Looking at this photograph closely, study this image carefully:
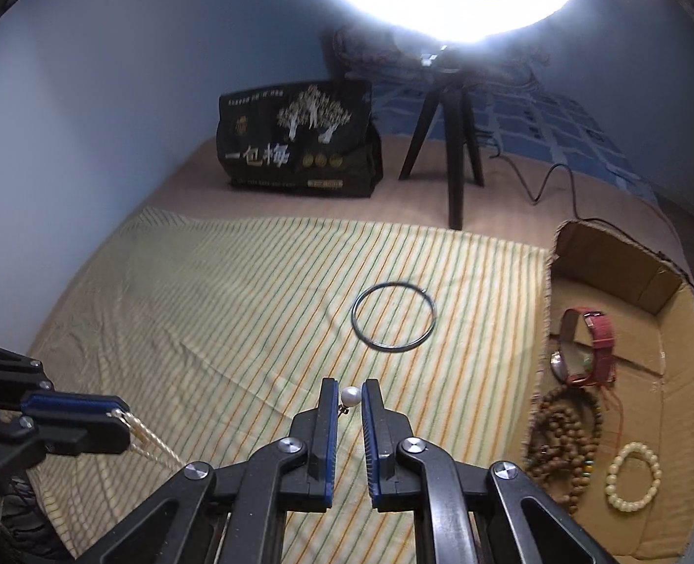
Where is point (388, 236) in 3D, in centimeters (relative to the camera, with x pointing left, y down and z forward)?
(-4.3, -4.8, 31.1)

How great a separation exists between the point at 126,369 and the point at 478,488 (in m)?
0.321

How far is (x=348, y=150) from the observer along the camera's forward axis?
0.337 meters

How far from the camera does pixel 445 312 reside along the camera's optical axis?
0.795 ft

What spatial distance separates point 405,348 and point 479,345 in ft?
0.196

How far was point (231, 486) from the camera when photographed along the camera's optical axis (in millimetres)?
61

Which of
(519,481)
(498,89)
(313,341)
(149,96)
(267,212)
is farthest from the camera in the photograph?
(498,89)

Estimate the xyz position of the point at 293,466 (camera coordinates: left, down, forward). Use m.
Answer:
(0.015, 0.049, 0.069)

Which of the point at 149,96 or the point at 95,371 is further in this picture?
the point at 149,96

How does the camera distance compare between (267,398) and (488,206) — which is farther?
(488,206)

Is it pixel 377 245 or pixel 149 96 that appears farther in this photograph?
pixel 149 96

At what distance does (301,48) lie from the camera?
78.2 centimetres

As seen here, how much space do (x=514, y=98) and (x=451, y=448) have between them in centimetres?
107.1

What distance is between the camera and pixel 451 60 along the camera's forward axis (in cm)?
23.4

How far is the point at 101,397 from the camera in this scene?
95 mm

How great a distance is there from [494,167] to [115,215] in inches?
26.65

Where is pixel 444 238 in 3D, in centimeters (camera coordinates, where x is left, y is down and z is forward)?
(-10.1, -4.7, 30.2)

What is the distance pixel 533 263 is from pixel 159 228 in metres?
0.500

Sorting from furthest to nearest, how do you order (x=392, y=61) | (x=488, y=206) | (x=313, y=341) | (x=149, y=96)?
(x=392, y=61) → (x=149, y=96) → (x=488, y=206) → (x=313, y=341)

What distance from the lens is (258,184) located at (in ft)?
1.366

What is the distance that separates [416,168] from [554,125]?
573 millimetres

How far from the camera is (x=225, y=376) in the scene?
8.91 inches

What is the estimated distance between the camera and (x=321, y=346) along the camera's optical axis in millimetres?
235
